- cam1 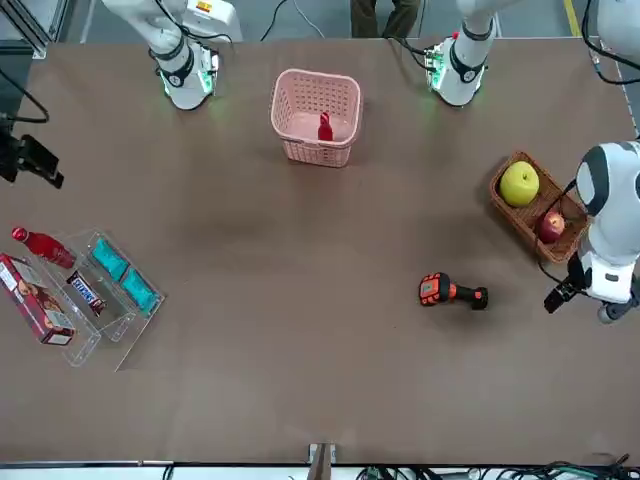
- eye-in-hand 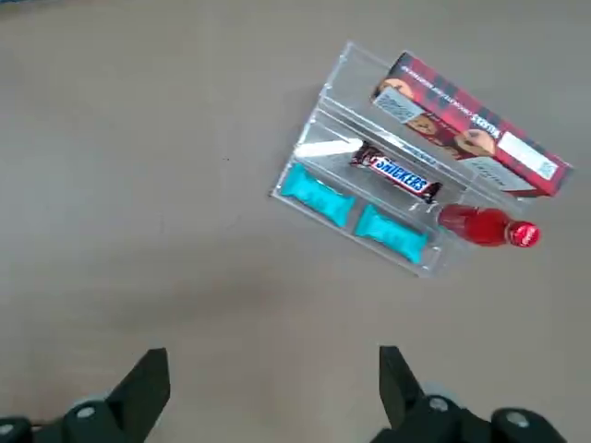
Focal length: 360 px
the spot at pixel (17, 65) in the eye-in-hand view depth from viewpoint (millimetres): 602
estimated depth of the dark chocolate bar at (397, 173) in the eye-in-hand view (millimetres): 535
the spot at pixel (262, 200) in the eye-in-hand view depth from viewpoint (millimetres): 636
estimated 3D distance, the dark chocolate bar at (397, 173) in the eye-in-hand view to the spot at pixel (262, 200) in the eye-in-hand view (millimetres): 237
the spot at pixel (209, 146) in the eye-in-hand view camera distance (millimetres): 623
